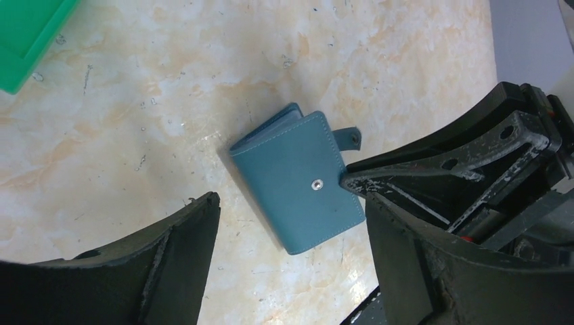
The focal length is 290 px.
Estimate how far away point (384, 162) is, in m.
0.210
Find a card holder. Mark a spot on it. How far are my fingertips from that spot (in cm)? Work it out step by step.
Where the fingertips would meet: pixel (291, 200), depth: about 14.9 cm
Card holder: pixel (285, 156), depth: about 21.1 cm
Forward = object depth - fingertip depth = 21.1 - 14.9 = 6.2 cm
Right of the fingertips: about -0.4 cm
Down from the fingertips: about -2.4 cm
Distance = sqrt(forward^2 + right^2 + down^2) = sqrt(6.2^2 + (-0.4)^2 + (-2.4)^2) = 6.7 cm
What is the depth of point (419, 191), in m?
0.196
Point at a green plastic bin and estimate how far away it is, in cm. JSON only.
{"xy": [32, 18], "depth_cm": 12.6}
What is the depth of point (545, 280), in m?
0.044
